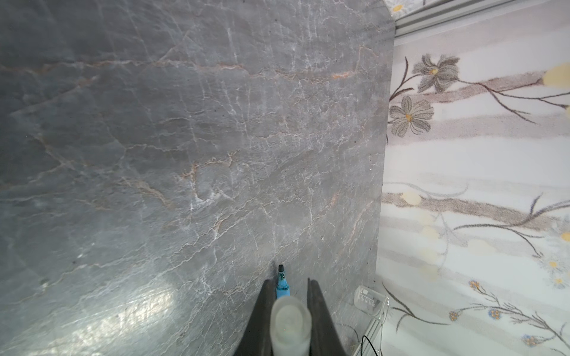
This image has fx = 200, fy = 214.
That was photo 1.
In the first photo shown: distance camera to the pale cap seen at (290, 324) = 2.7 inches
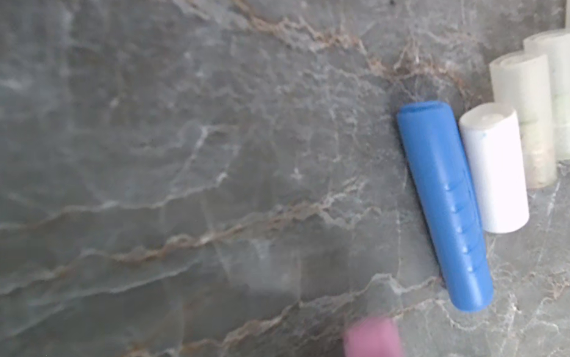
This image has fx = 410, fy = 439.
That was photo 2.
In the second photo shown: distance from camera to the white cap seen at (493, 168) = 3.8 inches
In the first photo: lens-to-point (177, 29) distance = 5.0 inches
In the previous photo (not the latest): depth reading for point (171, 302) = 5.6 inches
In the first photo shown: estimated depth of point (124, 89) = 4.4 inches
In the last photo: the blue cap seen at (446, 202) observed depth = 3.7 inches
